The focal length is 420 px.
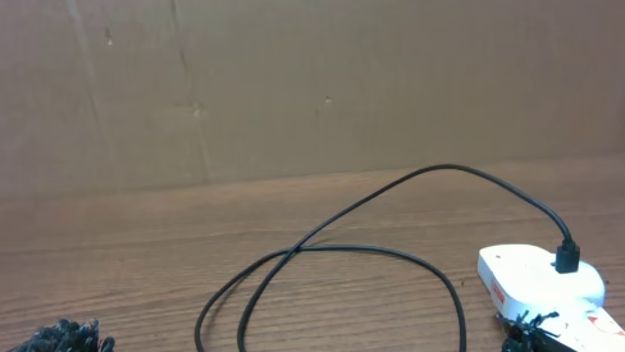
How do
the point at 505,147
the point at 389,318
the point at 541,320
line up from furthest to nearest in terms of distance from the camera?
1. the point at 505,147
2. the point at 389,318
3. the point at 541,320

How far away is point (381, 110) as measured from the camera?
608 millimetres

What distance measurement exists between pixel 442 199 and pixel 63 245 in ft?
1.590

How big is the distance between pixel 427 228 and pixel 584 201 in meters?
0.199

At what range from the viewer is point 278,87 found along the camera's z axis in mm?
597

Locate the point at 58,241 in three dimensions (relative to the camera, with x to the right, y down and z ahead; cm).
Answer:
(-32.9, 8.4, 52.4)

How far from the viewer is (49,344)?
0.074 m

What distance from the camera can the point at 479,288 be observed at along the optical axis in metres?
0.375

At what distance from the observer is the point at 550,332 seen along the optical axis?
28.3 cm

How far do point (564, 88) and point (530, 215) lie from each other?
0.743ft

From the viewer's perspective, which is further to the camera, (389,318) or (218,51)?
(218,51)

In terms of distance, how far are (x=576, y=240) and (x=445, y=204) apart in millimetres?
146

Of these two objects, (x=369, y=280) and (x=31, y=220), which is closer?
(x=369, y=280)

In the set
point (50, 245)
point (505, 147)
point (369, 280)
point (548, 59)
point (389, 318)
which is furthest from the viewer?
point (505, 147)

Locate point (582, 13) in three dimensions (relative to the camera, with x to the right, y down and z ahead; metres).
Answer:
(0.351, -0.212, 0.554)

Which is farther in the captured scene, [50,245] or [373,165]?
[373,165]

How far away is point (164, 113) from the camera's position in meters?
0.610

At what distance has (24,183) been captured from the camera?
65.1 cm

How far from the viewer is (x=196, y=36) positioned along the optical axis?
0.569 m

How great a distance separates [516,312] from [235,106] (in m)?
0.452

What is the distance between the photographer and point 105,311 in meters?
0.388

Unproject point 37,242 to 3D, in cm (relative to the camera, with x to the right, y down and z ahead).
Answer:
(-35.7, 8.6, 52.5)

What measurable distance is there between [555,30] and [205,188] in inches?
21.05
